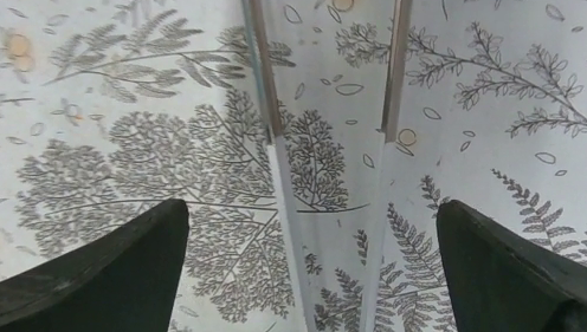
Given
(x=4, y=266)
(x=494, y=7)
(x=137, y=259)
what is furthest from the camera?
(x=4, y=266)

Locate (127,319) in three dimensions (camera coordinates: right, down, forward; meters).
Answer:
(-0.033, 0.031, 0.105)

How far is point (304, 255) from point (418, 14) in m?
0.115

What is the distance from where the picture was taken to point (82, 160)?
0.773 feet

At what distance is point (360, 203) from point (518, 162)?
0.227 ft

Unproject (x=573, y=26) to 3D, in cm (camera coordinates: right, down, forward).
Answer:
(11.2, -5.6, 19.7)

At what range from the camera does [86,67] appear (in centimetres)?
22.6

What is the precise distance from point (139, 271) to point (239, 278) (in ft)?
0.429

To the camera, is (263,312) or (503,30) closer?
(503,30)

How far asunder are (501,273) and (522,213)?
13.1 cm

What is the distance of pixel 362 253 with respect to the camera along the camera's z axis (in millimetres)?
229

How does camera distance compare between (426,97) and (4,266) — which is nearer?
(426,97)

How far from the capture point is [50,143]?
236 mm

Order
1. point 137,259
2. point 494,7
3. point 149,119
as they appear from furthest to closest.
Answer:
point 149,119
point 494,7
point 137,259

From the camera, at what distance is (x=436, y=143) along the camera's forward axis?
0.214m

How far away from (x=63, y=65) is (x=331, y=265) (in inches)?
5.83

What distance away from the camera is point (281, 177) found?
226 millimetres

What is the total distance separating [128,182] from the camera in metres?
0.235

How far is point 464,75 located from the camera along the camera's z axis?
8.14 inches

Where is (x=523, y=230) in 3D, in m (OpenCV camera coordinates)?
(0.100, 0.028, 0.218)

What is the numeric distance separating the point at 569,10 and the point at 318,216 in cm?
13.4

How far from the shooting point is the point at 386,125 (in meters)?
0.215

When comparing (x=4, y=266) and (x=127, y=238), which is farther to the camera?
(x=4, y=266)
